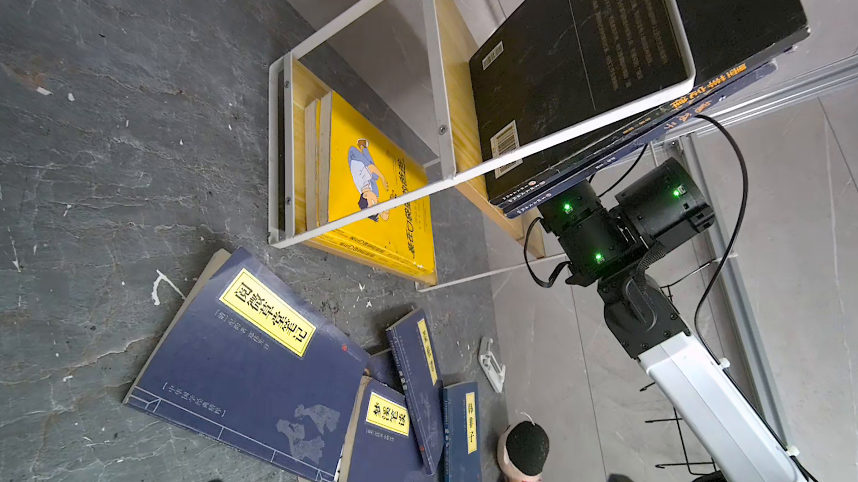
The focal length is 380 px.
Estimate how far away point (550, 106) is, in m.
0.296
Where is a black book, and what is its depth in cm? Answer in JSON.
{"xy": [742, 10], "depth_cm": 21.5}
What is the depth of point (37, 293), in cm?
22.8
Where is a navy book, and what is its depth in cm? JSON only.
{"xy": [251, 372], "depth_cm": 31.7}
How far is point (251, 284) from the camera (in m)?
0.320
